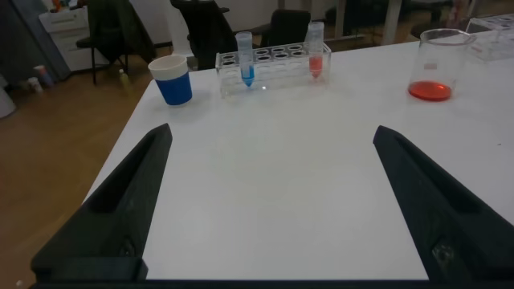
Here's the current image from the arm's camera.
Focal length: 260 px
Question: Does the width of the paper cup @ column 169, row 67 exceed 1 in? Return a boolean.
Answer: True

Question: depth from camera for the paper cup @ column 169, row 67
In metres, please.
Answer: About 0.545 m.

